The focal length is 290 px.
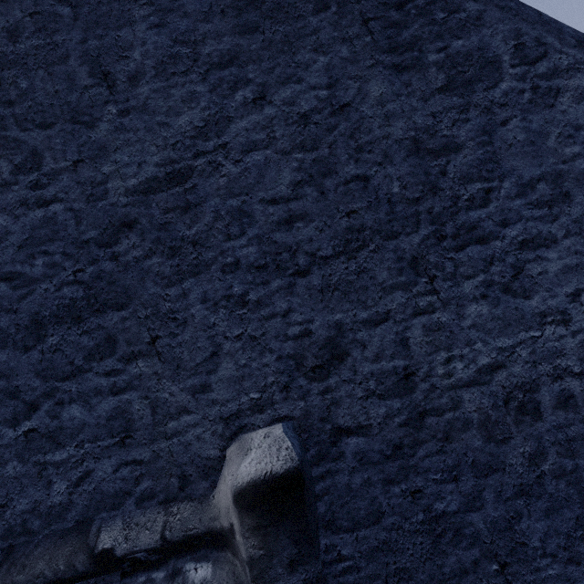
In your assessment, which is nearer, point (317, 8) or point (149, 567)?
point (149, 567)

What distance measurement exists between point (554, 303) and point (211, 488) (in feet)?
8.45

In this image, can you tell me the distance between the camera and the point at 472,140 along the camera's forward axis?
2.04 m

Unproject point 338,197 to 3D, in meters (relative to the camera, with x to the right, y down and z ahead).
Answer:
(0.32, -0.65, 2.01)

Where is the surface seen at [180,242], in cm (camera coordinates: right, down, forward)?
(-76, -34, 199)

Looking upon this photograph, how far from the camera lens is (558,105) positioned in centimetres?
205

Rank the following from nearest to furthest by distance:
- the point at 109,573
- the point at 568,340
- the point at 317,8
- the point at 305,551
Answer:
1. the point at 305,551
2. the point at 109,573
3. the point at 568,340
4. the point at 317,8

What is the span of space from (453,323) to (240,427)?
1.57 metres

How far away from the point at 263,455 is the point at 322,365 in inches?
25.3

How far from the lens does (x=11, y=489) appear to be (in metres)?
1.84

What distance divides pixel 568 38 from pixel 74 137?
3580 mm

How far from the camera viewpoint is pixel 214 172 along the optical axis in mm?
2023

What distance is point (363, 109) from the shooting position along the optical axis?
6.73 feet

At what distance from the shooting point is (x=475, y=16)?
6.89 feet

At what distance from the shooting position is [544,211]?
1998 mm

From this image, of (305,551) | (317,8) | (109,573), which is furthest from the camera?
(317,8)

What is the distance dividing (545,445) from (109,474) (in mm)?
2845

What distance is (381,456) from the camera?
1.90m

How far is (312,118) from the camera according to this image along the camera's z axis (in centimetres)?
205

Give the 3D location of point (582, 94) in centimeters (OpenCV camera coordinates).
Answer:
(205, -139, 205)

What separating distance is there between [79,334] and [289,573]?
1.92 meters

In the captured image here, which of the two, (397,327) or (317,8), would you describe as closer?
(397,327)
